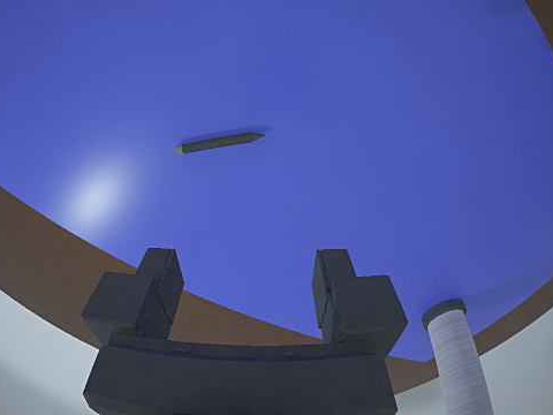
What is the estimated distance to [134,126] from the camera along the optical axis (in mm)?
241

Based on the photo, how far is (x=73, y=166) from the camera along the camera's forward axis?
270 millimetres

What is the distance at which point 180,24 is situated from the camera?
184mm

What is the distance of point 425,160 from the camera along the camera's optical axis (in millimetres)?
252

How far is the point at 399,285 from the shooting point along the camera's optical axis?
37.6 centimetres

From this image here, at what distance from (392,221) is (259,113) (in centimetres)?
19.3

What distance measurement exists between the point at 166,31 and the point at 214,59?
2.02 inches

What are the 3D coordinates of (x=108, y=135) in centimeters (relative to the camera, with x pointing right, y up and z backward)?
(-17.8, 7.7, -24.7)

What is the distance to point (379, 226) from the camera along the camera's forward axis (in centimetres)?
30.7

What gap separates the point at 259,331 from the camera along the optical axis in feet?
7.225

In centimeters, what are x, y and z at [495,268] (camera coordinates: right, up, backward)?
(37.5, -10.2, -35.4)

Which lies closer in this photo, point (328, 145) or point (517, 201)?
point (328, 145)

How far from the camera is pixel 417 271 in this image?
35.6 centimetres

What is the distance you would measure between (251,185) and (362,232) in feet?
0.464

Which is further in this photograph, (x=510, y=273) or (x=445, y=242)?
(x=510, y=273)

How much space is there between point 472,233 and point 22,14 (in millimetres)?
619

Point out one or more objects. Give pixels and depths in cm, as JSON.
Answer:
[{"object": "pen", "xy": [218, 142], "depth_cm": 24.2}]

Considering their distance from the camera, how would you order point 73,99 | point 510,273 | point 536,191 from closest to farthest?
point 73,99 < point 536,191 < point 510,273
